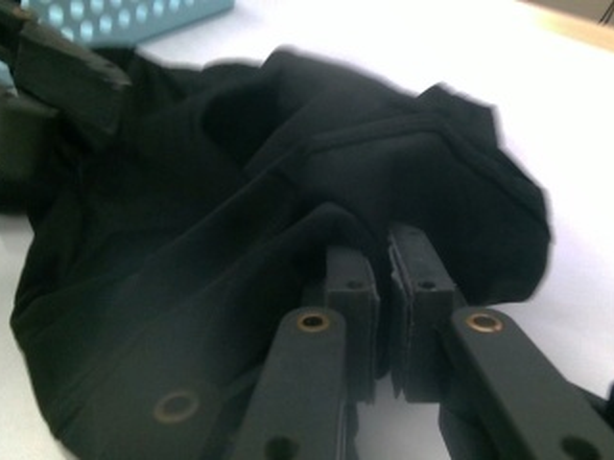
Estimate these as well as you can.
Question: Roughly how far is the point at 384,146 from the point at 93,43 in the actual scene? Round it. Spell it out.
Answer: Thirty-one centimetres.

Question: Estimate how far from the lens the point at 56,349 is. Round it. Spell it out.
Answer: Fifteen centimetres.

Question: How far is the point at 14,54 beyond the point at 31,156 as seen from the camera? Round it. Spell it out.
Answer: Four centimetres.

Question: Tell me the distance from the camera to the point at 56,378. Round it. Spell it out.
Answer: Fourteen centimetres.

